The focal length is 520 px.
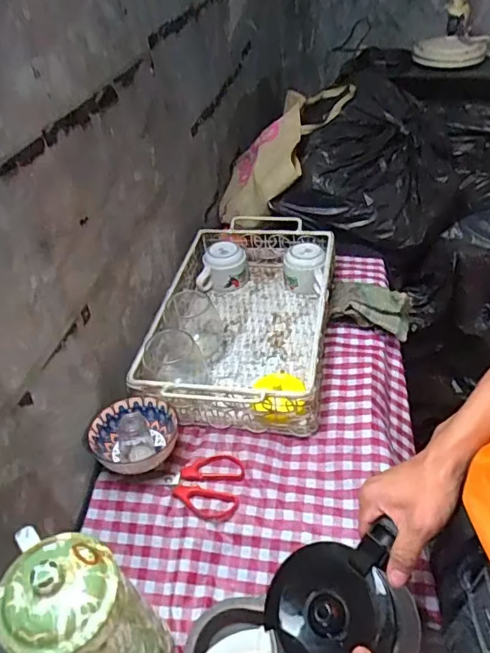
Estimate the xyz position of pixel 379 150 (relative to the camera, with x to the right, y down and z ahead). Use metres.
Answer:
(0.278, -0.364, 1.068)

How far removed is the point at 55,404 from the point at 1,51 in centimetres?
34.9

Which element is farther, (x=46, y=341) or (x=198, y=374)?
(x=198, y=374)

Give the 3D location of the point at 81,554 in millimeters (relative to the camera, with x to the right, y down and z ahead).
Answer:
(-132, 183, 416)

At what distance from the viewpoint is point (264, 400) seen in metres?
0.650

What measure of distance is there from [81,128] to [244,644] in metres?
0.572

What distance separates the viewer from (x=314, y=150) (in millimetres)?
1002

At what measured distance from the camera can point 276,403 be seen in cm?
65.5

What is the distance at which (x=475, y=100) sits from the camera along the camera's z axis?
4.454ft

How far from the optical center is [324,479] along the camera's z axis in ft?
2.096

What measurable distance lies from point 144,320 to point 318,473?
33.9cm

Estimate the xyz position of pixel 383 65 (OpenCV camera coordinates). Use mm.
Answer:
(428, -805, 1598)

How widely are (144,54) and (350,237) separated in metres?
0.473

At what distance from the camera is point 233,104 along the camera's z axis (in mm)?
1222

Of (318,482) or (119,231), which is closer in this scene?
(318,482)

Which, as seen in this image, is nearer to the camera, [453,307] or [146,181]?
[146,181]

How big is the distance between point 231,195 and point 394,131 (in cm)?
37.4

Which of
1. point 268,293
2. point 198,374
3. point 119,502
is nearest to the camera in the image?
point 119,502

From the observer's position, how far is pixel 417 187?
1.054 meters

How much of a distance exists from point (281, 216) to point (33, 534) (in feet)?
2.219

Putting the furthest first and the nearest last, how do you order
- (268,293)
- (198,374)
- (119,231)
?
(268,293) > (198,374) > (119,231)

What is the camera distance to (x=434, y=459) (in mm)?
452

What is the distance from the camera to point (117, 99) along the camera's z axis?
65.5cm
